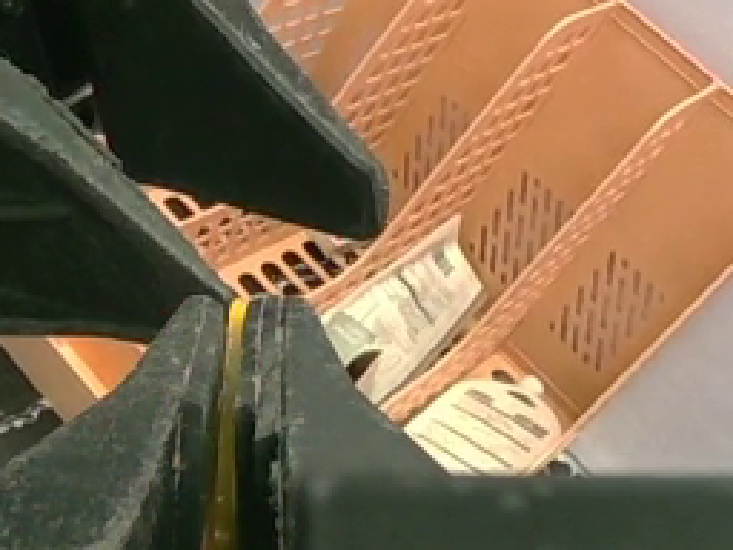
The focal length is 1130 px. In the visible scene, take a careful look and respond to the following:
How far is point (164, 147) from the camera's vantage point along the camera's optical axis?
0.768 feet

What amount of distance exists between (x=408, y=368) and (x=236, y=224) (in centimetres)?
15.0

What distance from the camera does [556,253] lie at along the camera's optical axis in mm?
705

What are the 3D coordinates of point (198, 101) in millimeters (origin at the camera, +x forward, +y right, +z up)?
(220, -33, 34)

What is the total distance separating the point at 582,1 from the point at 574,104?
0.217 ft

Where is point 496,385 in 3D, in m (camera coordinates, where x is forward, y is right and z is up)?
(0.794, 0.089, -0.075)

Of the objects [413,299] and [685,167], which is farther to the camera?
[413,299]

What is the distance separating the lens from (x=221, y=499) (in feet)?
0.360

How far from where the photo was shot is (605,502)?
3.6cm

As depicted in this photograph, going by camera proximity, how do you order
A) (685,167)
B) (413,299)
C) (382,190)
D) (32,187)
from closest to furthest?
1. (32,187)
2. (382,190)
3. (685,167)
4. (413,299)

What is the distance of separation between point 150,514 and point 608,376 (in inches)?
29.12

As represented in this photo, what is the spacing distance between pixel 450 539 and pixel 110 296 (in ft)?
0.528

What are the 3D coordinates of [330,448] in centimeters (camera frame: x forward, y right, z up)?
(9.3, -0.3, -1.4)

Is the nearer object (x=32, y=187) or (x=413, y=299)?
(x=32, y=187)

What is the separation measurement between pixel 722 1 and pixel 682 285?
180 mm

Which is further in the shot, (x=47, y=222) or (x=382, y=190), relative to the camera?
(x=382, y=190)

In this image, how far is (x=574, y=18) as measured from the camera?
0.655 metres

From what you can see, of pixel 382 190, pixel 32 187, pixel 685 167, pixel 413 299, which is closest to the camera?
pixel 32 187

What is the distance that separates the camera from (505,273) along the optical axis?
818 mm

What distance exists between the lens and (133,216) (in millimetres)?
177

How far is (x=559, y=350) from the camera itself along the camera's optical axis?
811 millimetres

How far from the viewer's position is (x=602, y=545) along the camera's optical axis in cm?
3.5

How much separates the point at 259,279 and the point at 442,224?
0.435 ft
